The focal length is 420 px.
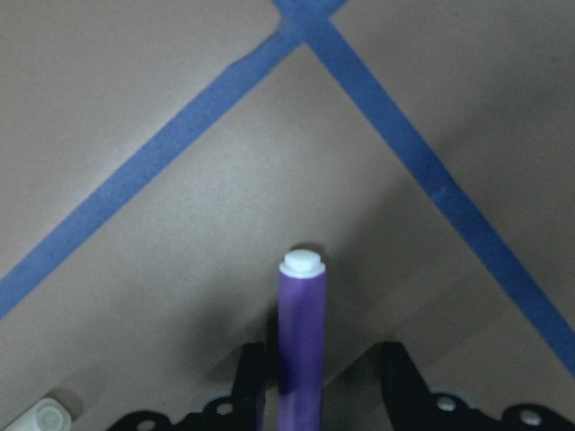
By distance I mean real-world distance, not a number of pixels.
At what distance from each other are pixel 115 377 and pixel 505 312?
14.5 centimetres

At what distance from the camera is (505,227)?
5.61 inches

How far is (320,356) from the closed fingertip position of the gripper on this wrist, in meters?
0.020

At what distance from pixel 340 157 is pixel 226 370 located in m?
0.088

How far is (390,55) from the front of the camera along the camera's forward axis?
131 mm

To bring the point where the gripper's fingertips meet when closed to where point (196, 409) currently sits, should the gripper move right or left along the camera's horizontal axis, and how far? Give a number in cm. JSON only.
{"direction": "left", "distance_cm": 4.8}

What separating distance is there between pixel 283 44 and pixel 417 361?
0.394 ft

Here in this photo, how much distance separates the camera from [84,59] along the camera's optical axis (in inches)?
5.20

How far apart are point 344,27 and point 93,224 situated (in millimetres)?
106

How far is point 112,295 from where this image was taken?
0.149 meters

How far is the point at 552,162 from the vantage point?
0.137m

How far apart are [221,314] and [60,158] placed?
0.250 feet

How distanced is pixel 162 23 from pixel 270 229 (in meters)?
0.074

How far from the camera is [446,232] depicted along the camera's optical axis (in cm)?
14.3

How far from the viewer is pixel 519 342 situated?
0.495 feet

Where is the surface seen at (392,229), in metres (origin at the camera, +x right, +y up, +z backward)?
(0.035, -0.004, -0.143)

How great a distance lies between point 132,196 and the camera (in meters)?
0.141

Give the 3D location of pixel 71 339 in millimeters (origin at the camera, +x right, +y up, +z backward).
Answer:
(-80, -45, -153)

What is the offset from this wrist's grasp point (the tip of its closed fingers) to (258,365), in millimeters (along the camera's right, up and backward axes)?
(-23, 9, 23)

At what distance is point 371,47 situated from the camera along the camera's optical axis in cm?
13.1

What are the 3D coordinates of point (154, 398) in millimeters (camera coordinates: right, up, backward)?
(-51, -68, -157)
